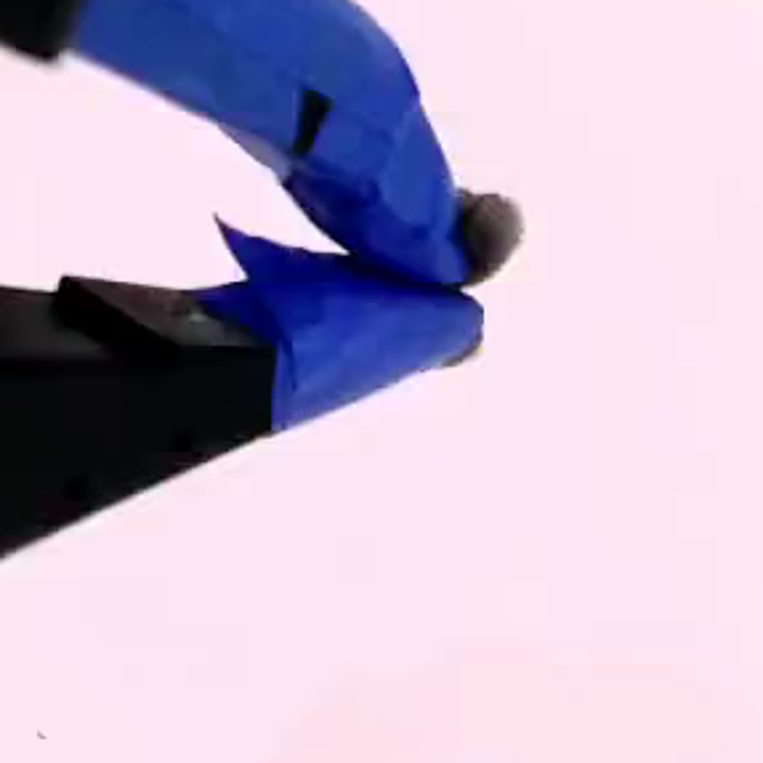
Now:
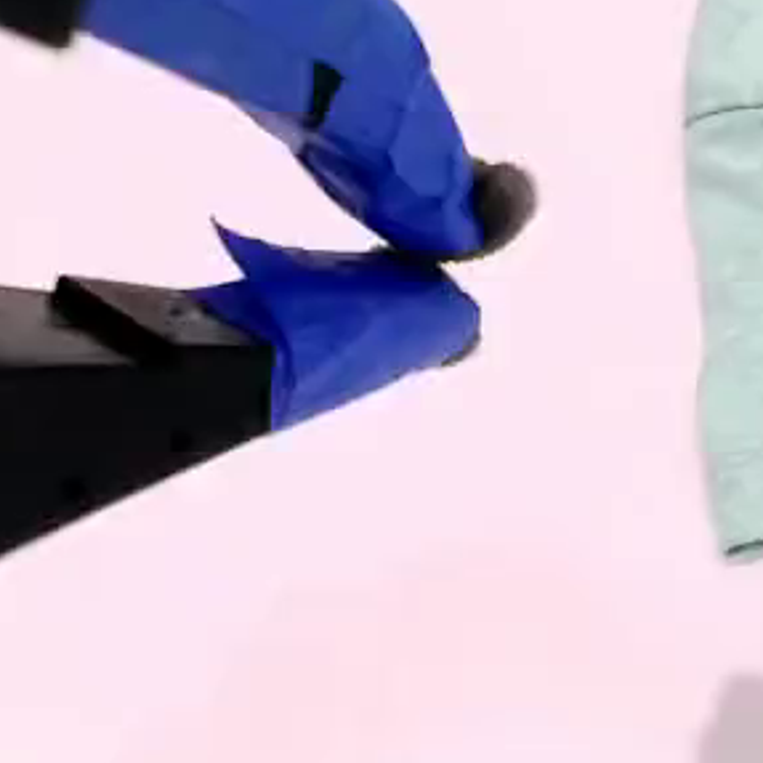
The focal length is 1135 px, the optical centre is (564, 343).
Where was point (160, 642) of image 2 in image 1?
[279, 684]
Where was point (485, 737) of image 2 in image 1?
out of view
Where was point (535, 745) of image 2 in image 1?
out of view
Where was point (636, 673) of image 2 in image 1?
out of view
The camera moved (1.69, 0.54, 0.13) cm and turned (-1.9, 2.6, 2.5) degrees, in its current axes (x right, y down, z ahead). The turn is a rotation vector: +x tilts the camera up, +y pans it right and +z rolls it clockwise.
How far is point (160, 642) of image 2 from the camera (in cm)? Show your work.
Match in image 1: (279, 684)
Lens distortion: too large to triangulate
Depth ~ 24.4 cm
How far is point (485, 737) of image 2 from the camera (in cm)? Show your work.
Match in image 1: out of view, so can't triangulate
Depth ~ 18.6 cm
